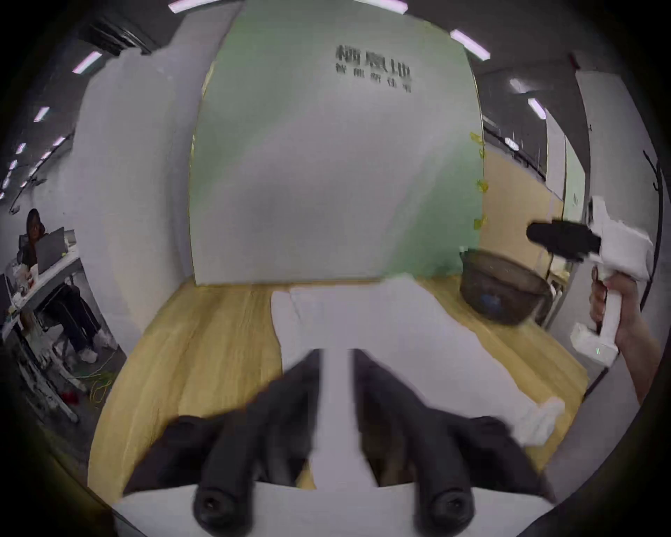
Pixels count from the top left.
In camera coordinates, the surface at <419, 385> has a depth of 30.2 centimeters.
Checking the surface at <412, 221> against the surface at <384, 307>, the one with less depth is the surface at <384, 307>.
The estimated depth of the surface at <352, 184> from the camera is 57.7 centimeters.
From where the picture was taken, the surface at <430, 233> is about 69.9 centimeters away.
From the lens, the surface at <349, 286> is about 63.5 centimeters away.
